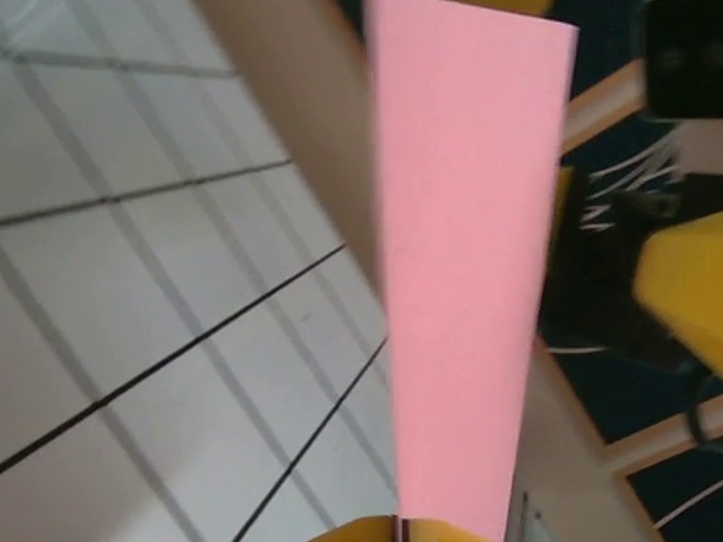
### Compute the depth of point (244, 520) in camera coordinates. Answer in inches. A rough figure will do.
about 14 inches

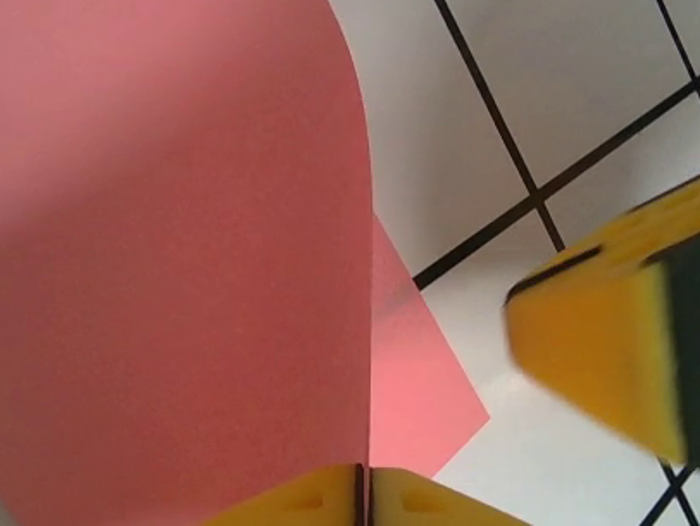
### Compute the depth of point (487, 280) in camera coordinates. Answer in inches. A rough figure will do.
about 7 inches

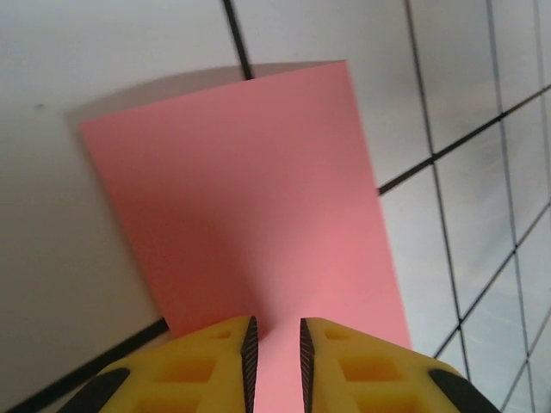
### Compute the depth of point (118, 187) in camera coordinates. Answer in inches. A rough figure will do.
about 3 inches

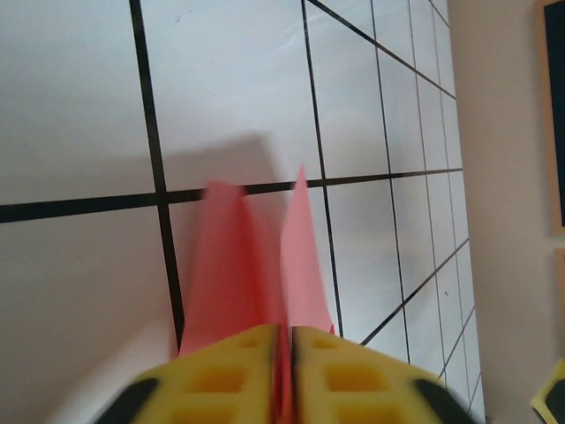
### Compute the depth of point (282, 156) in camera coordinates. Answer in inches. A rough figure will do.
about 6 inches

